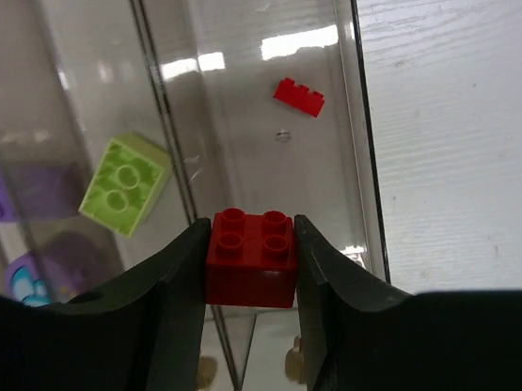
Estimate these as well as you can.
Q: Looking at this image, is the green brick at (134, 173) narrow enough for a gripper whose fingers open to 2 centimetres? (Y/N)
A: N
Q: Which side is the purple lego at (48, 188) on compared to the green brick at (134, 173) in the image, right or left?
A: left
